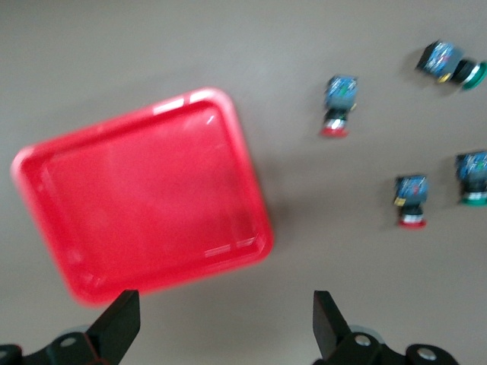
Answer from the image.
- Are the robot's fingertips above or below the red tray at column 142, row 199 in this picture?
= below
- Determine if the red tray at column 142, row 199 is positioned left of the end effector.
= yes
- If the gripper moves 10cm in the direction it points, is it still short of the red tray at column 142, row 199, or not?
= yes
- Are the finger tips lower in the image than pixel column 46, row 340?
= no
